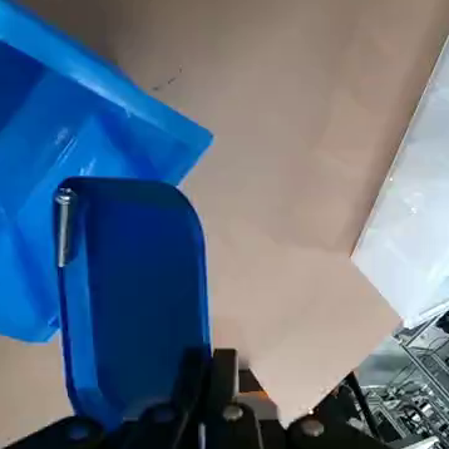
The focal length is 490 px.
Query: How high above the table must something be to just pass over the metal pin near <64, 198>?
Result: approx. 12.3 cm
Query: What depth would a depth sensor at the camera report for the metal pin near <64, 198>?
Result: approx. 15.6 cm
